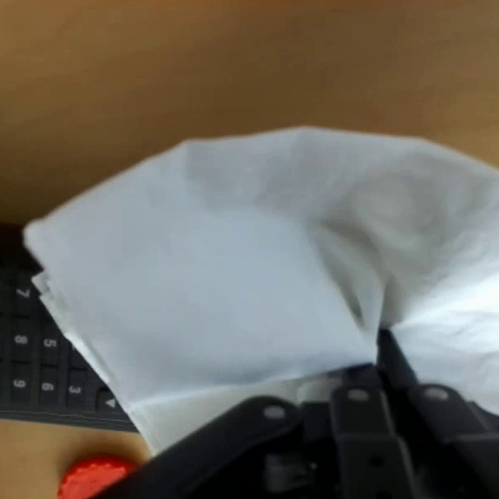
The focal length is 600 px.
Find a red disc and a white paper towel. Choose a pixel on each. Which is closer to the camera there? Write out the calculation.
Red disc: pixel (94, 472), depth ≈ 20.9 cm
White paper towel: pixel (276, 242), depth ≈ 15.4 cm
Compare the depths: 15.4 < 20.9
Closer to the camera: white paper towel
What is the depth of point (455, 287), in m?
0.154
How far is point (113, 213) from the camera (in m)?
0.155
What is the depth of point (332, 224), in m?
0.153
